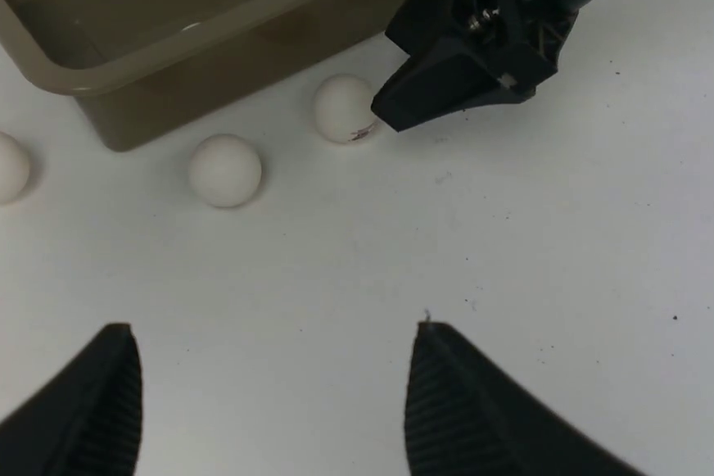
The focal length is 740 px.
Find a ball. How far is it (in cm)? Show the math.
Location: (223, 163)
Edge pixels: (188, 171), (261, 171)
Size in the image = 261 - 188 = 73 px
Real size ≈ 3.9 cm
Distance = focal length × real size / size in the image = 740 × 3.9 / 73 = 39.5 cm
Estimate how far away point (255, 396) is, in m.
0.35
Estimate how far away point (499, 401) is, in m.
0.09
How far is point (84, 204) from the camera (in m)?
0.41
